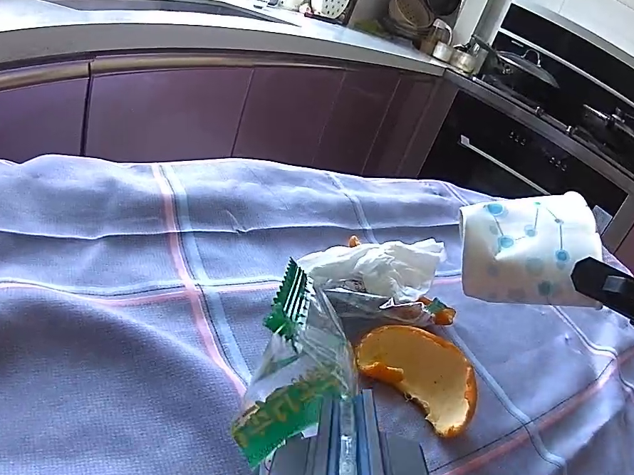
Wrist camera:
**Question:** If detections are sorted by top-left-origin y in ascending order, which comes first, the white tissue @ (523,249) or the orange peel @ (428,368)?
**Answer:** the white tissue

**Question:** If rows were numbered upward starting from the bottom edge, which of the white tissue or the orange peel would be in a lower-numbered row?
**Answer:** the orange peel

